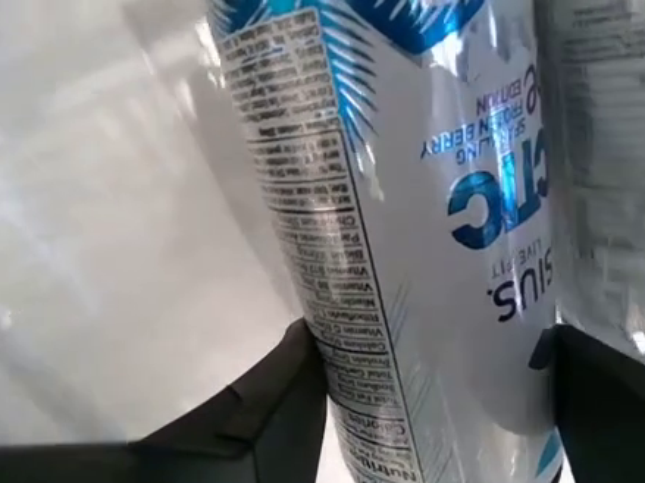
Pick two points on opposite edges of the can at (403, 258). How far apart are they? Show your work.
Real span ≈ 4.7 cm
Edges: (290, 268), (550, 247)
Span in pixels = √((550 − 290)² + (268 − 247)²) = 261 px
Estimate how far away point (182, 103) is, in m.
0.135
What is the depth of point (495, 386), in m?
0.085
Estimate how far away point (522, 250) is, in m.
0.080
